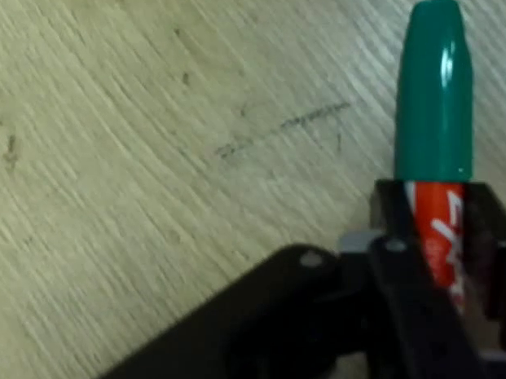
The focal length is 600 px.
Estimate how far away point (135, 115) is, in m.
0.185
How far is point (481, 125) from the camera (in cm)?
17.2
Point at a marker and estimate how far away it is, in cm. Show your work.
Location: (433, 90)
Edge pixels: (394, 153), (472, 153)
Size in the image = 472 - 394 = 78 px
Real size ≈ 2.1 cm
Distance = focal length * real size / size in the image = 600 * 2.1 / 78 = 16.2 cm
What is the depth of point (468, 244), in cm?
15.9
